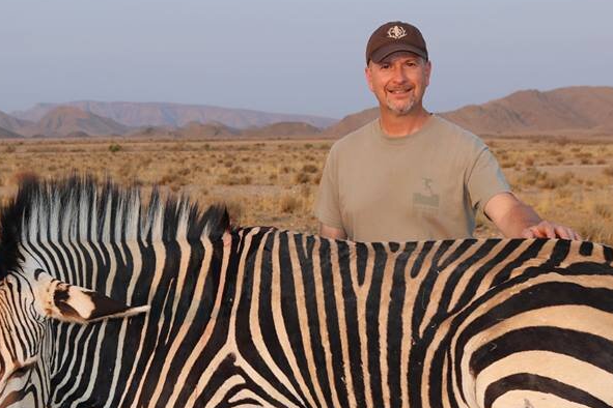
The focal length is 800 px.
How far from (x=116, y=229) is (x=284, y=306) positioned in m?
1.02

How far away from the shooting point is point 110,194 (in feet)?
14.4

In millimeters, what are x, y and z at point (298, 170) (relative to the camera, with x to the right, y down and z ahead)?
(-322, -1278, 30503)

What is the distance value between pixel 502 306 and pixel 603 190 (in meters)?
18.5

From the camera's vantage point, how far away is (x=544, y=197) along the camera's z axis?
18.6 m

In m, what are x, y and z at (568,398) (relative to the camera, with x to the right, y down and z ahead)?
(1.17, 0.87, 3.54)

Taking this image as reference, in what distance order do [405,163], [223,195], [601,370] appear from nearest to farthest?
[601,370] < [405,163] < [223,195]

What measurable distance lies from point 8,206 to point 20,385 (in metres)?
1.00

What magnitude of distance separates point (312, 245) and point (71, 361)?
4.55ft

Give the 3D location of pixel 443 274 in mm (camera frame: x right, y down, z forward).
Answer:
(689, 359, 4006)

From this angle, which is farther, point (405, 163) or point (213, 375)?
point (405, 163)

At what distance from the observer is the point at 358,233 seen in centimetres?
564

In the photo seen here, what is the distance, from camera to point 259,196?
19.7m

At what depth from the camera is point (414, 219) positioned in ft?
17.7

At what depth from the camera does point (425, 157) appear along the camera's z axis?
17.7ft

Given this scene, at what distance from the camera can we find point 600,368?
11.5 ft

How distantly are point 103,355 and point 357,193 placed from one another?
224cm

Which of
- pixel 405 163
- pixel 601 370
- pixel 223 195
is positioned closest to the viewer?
pixel 601 370

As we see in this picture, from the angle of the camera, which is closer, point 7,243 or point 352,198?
point 7,243

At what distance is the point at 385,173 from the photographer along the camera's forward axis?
18.0 feet

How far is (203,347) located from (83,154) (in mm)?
50395

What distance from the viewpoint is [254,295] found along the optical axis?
4099 mm
